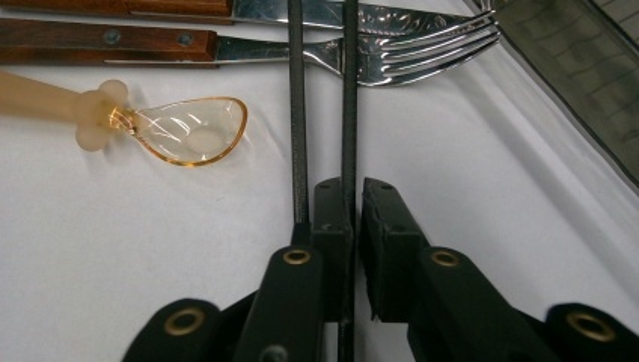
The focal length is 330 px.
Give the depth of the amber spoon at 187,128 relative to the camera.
Roughly 0.115 m.
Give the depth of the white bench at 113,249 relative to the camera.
Roughly 0.103 m.
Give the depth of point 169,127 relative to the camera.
Roughly 0.114 m.
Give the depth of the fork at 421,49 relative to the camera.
Roughly 0.127 m.
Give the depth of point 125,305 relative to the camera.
Roughly 0.097 m.
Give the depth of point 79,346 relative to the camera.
Roughly 0.093 m.
